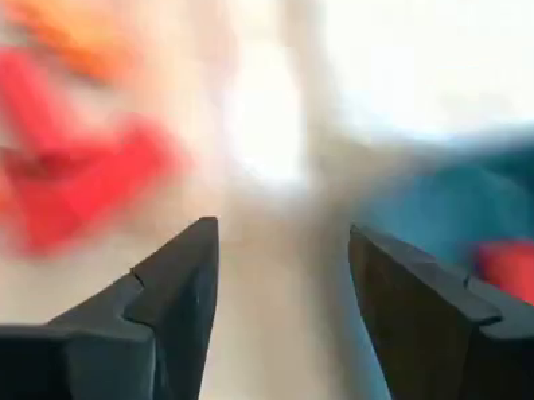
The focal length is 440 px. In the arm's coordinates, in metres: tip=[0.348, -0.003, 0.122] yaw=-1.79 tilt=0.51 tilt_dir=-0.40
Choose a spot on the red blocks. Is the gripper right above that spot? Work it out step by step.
Red blocks: pixel (81, 174)
Where the gripper would land: (244, 230)
Gap right in the image ≈ -0.077 m
Gap up in the image ≈ 0.026 m
Image right, in the arm's axes = (cos(yaw), sin(yaw)) = (cos(-1.79), sin(-1.79)) = (-0.217, -0.976)
Image up, in the arm's axes = (-sin(yaw), cos(yaw)) = (0.976, -0.217)
Move = gap right × image right + gap up × image up = -0.077 × (-0.217, -0.976) + 0.026 × (0.976, -0.217) = (0.042, 0.070) m
New position = tip + move = (0.348, -0.003) + (0.042, 0.070) = (0.390, 0.067) m
Distance to move = √(0.042² + 0.070²) = 0.082 m
Lined up (within 0.02 m)? 0.082 ≥ 0.02, so no
